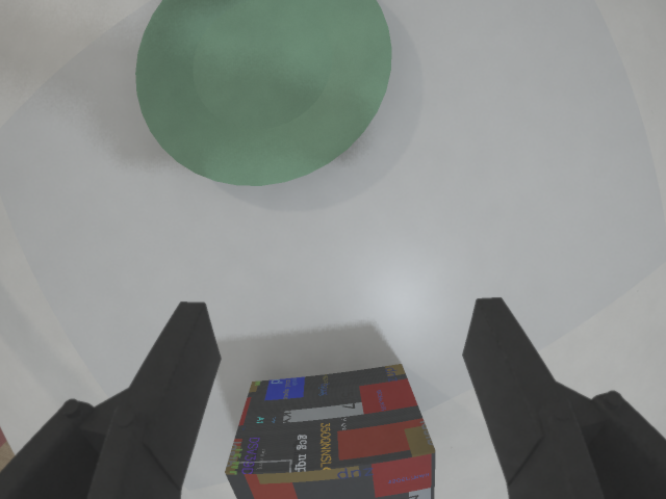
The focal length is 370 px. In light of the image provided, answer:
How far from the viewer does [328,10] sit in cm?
20.3

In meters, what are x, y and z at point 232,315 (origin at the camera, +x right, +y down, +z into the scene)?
(-0.072, 0.047, 0.254)

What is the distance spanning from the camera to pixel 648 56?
0.702 feet

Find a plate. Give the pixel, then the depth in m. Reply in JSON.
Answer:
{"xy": [261, 83], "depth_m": 0.217}

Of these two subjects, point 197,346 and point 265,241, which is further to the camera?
point 265,241

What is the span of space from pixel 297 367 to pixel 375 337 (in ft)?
0.205

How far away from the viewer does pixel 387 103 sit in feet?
0.740

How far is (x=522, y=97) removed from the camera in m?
0.225

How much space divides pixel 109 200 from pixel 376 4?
0.225 metres

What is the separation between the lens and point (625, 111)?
0.226 meters

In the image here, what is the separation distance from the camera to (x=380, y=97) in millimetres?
206

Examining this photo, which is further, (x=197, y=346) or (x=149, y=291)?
(x=149, y=291)

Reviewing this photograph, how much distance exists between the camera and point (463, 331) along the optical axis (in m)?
0.261

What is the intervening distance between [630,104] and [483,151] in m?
0.159

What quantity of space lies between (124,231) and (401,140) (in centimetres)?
20.5

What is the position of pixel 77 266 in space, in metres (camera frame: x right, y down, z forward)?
(-0.203, 0.013, 0.244)

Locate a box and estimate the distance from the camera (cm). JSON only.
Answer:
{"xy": [333, 439], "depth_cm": 19.2}

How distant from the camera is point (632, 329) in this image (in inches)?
10.64
